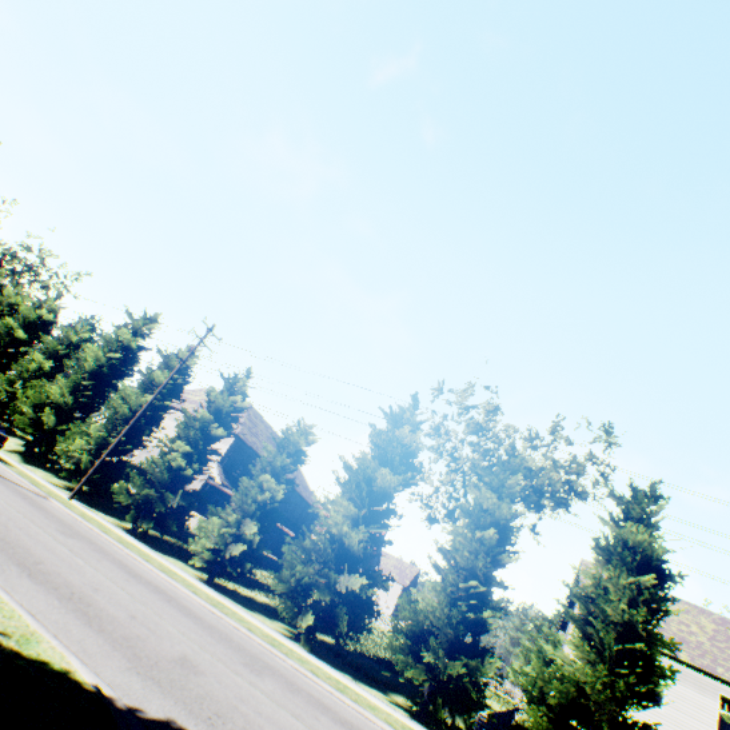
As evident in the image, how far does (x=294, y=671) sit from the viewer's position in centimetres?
1224

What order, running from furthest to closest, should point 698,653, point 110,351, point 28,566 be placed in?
point 110,351 > point 698,653 > point 28,566

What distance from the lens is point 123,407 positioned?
25.9 m

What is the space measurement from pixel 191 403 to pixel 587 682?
33.7 m

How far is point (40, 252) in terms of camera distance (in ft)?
189

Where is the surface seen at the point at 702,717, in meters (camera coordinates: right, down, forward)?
(16.56, 17.32, 19.54)

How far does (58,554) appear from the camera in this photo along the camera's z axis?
36.2 feet

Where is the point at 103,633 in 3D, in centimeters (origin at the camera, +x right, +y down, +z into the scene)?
(-462, 480, 759)

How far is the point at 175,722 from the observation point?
5752 millimetres

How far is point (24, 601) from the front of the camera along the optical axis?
7.19 metres

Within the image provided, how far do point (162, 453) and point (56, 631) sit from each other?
1763cm

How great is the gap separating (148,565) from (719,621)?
3222 cm

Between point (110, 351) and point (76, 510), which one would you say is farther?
point (110, 351)

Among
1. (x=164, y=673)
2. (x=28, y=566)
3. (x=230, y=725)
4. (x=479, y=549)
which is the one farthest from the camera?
(x=479, y=549)

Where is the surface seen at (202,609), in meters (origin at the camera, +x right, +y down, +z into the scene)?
(-5.29, 8.06, 13.89)

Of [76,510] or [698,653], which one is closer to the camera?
[76,510]

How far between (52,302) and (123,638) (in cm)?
3769

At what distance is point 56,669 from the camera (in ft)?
17.5

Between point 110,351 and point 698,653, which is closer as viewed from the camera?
point 698,653

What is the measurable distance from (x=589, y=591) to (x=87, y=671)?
1659 centimetres

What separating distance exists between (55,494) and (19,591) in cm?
1604

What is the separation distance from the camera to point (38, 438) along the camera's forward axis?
2832 cm

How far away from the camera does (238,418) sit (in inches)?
1042
